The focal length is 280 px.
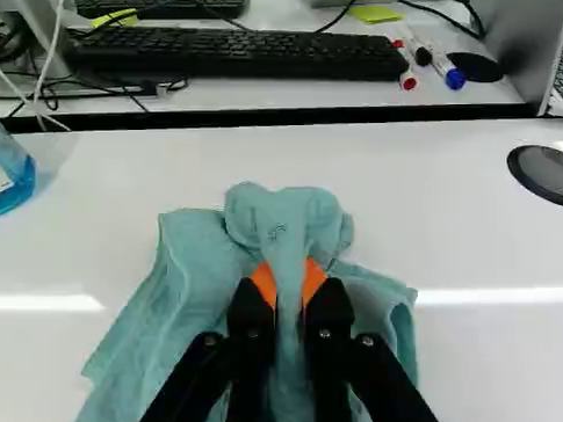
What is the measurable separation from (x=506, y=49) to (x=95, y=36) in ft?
1.85

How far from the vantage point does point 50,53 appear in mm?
319

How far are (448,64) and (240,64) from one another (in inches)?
10.94

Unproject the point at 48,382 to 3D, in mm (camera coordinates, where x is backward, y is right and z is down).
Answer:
(-164, -143, 105)

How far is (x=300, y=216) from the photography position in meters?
0.15

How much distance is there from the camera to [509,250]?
0.22 m

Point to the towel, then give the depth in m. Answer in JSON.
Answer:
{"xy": [189, 284], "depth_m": 0.158}

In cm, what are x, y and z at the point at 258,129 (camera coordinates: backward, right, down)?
(-32.3, -2.6, -9.3)

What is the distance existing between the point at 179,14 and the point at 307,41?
0.27 metres

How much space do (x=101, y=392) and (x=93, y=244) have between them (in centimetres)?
12.3

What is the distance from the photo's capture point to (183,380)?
0.341 ft

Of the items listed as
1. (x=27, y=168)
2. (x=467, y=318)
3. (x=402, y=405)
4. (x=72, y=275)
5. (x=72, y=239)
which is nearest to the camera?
(x=402, y=405)

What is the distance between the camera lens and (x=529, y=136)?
12.36 inches

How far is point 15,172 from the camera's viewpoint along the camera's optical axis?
0.798 ft

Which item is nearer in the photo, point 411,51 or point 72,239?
point 72,239

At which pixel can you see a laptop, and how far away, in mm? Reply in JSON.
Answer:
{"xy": [519, 23], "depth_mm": 337}

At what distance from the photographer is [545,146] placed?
0.982ft

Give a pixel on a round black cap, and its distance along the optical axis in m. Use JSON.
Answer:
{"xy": [554, 174], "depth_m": 0.272}

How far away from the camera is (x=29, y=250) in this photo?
22.3 centimetres

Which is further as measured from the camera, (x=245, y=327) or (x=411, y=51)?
(x=411, y=51)
